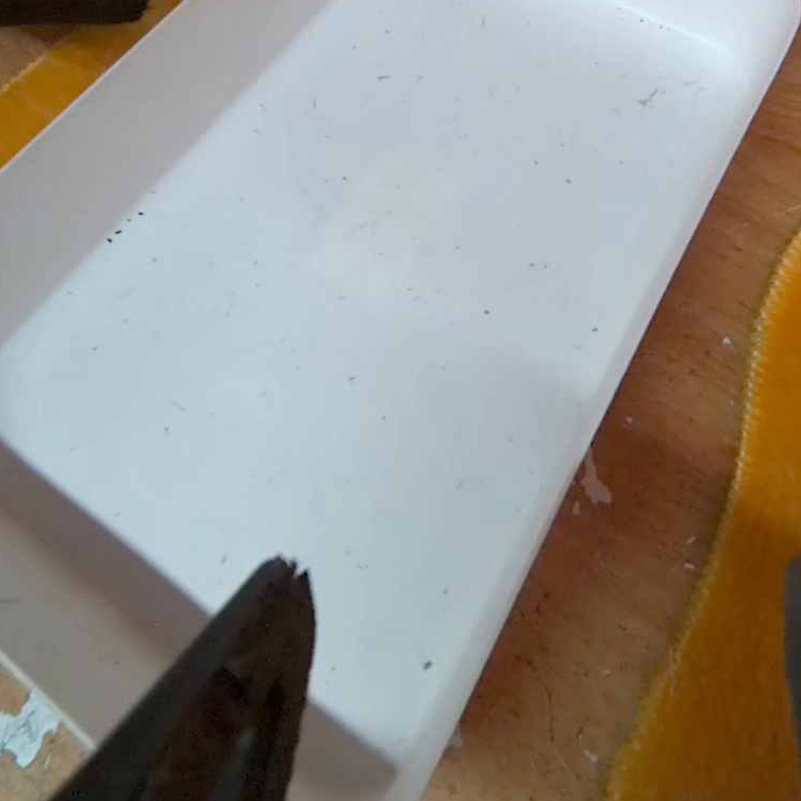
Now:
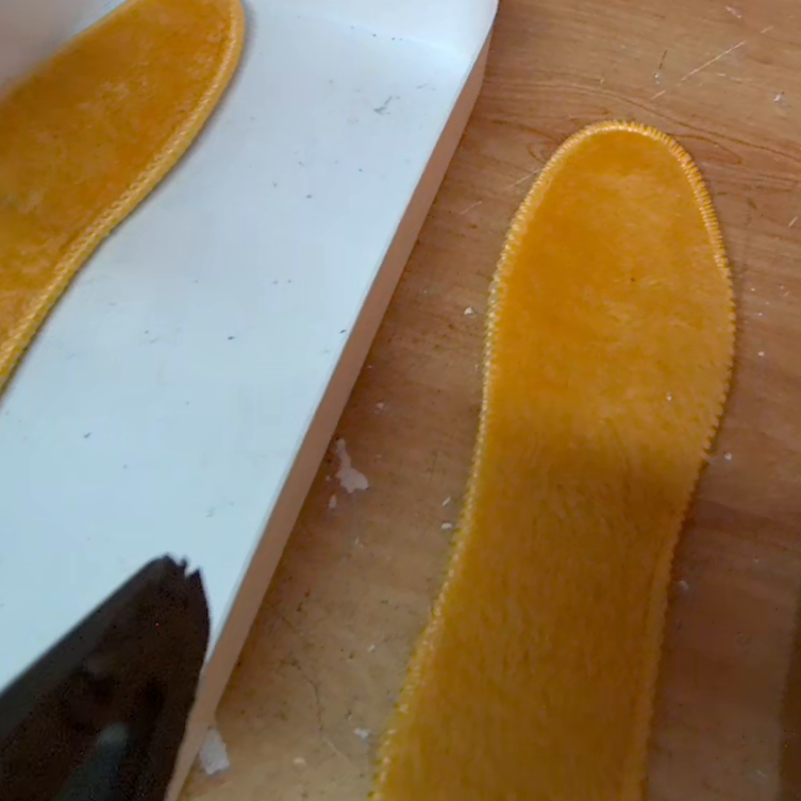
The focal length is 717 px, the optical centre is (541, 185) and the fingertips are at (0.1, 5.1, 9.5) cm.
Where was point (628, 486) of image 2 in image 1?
out of view
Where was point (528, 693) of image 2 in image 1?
[776, 776]
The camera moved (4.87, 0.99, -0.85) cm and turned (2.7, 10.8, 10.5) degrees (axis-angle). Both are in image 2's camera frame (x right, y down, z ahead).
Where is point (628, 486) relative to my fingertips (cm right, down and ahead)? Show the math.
In image 1: out of view, so can't triangulate
Estimated depth ≈ 20.8 cm
Right of the camera ≈ 2.5 cm
Down from the camera ≈ 8.1 cm
Offset = (right, down, depth) - fingertips = (2.5, 8.1, 20.8) - (0.1, 5.1, 9.5) = (2.4, 3.0, 11.3) cm
Between the fingers? no
